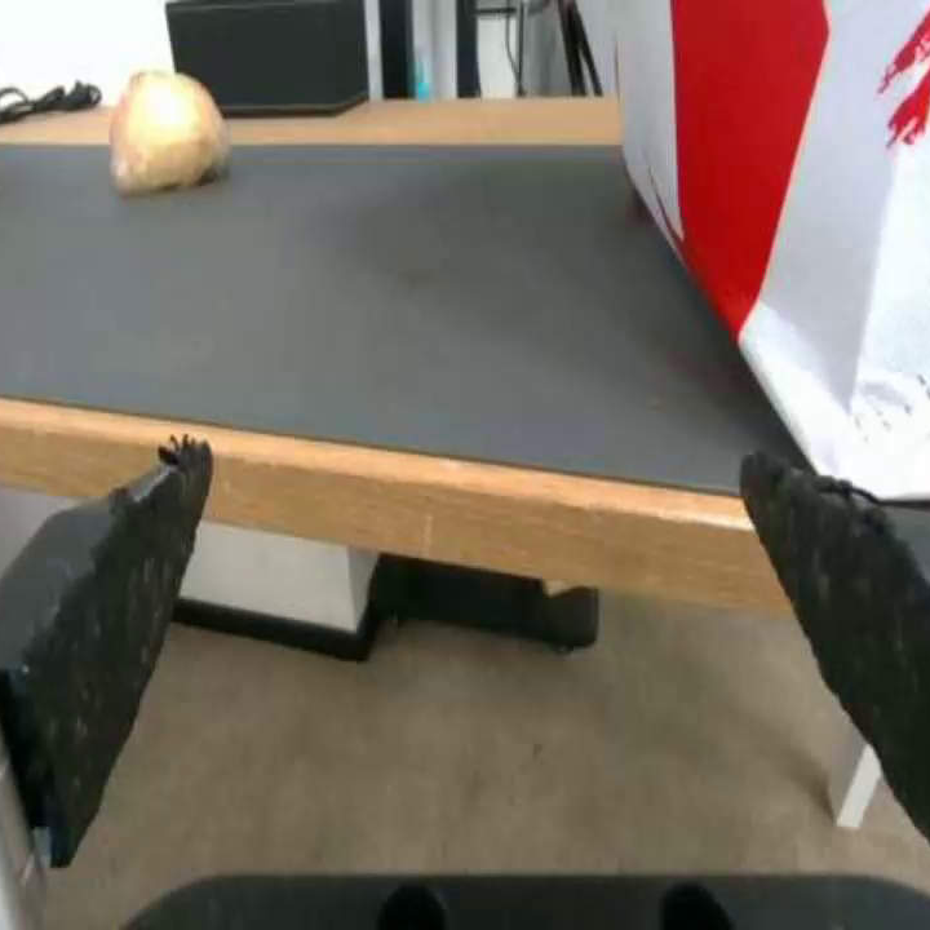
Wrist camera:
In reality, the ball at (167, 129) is 3.2 inches wide.
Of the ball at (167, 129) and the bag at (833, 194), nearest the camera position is the bag.
